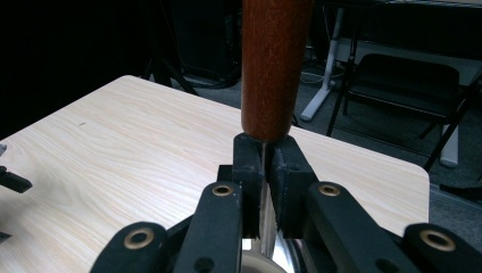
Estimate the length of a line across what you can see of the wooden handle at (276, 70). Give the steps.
True size ≈ 1.9 cm
Edges: (243, 70), (301, 71)
Apparent size = sqrt((301 - 243)^2 + (71 - 70)^2) = 58 px
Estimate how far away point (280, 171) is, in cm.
8.1
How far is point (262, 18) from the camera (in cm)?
6.8
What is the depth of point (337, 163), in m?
0.449
